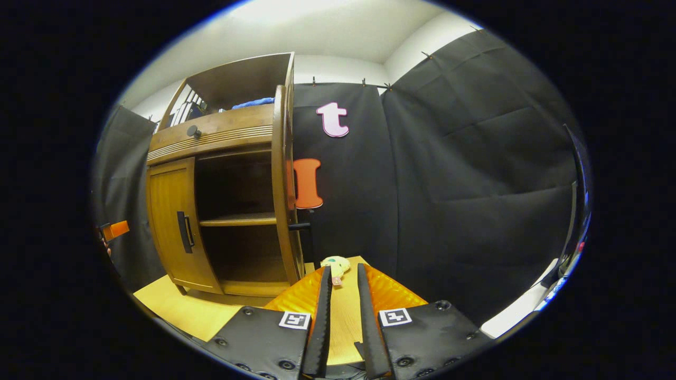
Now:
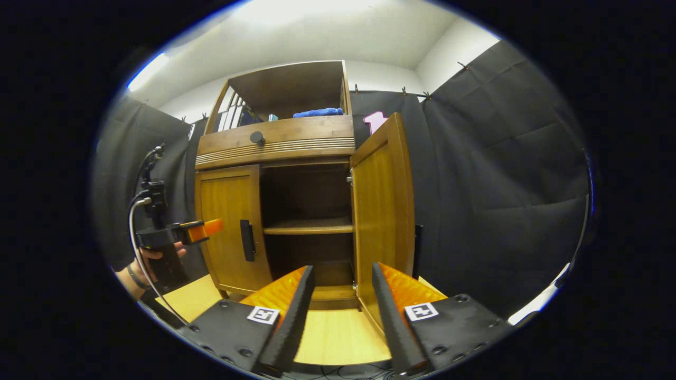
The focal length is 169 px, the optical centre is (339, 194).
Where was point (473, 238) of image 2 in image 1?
[435, 231]
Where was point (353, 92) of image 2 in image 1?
[310, 84]
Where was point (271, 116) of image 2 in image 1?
[221, 110]
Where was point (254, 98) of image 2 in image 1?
[210, 94]
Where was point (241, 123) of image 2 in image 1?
[188, 118]
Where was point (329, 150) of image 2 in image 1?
[256, 138]
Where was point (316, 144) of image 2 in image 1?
[245, 133]
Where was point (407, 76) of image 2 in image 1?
[374, 69]
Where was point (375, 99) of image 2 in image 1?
[332, 91]
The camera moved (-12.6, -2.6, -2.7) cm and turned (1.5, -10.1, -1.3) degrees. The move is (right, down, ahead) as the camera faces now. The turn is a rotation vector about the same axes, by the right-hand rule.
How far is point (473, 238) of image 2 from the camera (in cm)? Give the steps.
Same point in image 1: (435, 231)
Lens distortion: too large to triangulate
Estimated depth ≈ 70.0 cm
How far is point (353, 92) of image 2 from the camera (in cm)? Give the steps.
Same point in image 1: (310, 84)
Lens distortion: too large to triangulate
Estimated depth ≈ 109.1 cm
